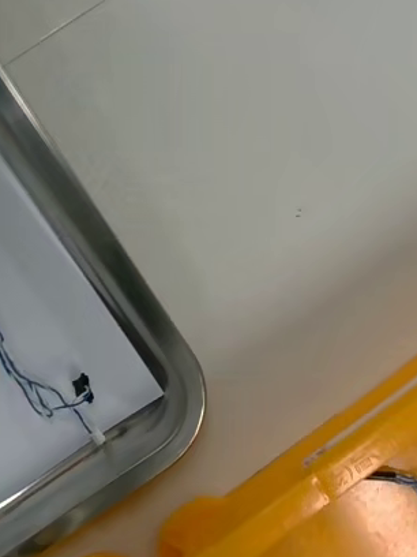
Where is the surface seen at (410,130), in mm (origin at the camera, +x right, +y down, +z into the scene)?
(108, -79, 301)

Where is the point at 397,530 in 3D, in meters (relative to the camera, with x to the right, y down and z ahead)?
(0.108, 0.144, 0.301)

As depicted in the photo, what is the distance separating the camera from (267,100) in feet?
0.94

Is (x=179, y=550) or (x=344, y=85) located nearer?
(x=179, y=550)

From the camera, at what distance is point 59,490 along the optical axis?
0.837 ft

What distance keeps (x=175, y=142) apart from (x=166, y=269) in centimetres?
6.4

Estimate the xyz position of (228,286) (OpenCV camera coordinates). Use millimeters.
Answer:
(10, 4, 283)

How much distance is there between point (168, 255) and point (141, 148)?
5.5cm

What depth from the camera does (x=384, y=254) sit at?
29.9cm

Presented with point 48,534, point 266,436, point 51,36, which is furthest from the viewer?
point 266,436

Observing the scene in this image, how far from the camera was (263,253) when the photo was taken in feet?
0.94

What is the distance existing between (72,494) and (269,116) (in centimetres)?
21.3

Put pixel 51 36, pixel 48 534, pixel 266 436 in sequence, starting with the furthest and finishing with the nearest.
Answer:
pixel 266 436 → pixel 51 36 → pixel 48 534

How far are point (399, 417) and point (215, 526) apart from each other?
9.7cm

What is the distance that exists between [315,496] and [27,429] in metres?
0.14

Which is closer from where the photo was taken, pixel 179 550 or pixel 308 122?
pixel 179 550

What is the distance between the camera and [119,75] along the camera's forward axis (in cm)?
27.0

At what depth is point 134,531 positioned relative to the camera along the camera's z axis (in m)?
0.27

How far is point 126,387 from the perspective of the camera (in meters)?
0.27

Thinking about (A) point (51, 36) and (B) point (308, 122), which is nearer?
(A) point (51, 36)

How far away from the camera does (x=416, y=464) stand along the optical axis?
0.30 meters

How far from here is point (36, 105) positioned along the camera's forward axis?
26.3 cm

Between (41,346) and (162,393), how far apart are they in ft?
0.21
